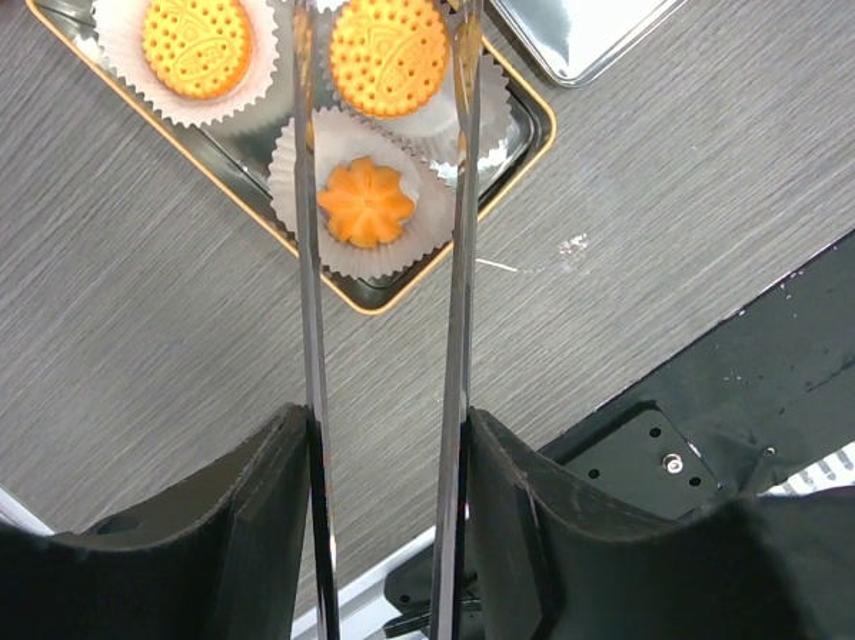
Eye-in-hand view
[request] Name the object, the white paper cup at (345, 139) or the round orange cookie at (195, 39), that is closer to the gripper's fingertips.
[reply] white paper cup
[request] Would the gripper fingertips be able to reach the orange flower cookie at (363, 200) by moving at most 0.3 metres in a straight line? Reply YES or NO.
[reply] YES
